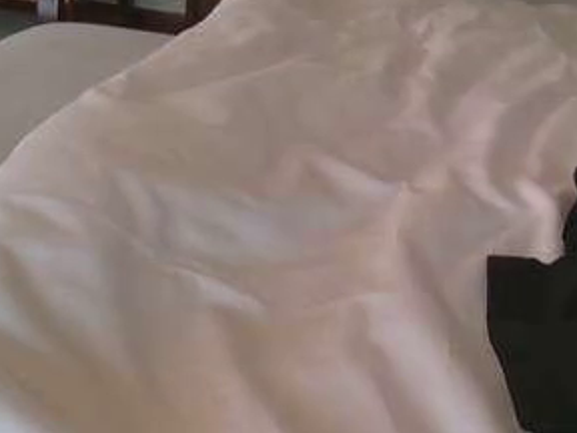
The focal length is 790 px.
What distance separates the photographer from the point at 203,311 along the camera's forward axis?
42.1 cm

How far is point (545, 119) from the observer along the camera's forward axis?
2.554 ft

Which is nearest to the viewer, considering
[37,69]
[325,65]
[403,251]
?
[403,251]

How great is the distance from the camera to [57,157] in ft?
1.592

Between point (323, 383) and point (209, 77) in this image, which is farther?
point (209, 77)

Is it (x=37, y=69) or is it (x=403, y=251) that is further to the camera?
(x=37, y=69)

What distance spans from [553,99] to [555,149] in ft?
0.548

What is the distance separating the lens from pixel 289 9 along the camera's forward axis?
1.083 metres

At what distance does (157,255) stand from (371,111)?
0.381m

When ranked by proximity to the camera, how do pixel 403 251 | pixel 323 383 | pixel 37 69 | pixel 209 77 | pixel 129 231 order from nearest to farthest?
1. pixel 323 383
2. pixel 129 231
3. pixel 403 251
4. pixel 209 77
5. pixel 37 69

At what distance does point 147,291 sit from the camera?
415mm

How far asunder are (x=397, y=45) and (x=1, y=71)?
68.2 cm

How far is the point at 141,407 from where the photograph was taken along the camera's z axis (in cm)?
34.7

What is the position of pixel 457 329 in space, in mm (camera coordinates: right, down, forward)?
(91, 61, 416)

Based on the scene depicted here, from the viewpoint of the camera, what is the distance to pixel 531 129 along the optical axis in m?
0.741

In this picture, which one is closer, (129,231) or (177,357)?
(177,357)

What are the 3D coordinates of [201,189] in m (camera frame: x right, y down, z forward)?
(-0.052, -0.016, 0.501)

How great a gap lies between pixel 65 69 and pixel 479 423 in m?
1.208

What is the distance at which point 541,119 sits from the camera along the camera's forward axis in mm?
777

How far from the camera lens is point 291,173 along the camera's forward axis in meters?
0.581

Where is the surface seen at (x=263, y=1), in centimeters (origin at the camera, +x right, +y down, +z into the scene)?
(-3.0, -29.3, 112.9)

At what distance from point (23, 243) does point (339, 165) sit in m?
0.275

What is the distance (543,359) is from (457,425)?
0.197ft
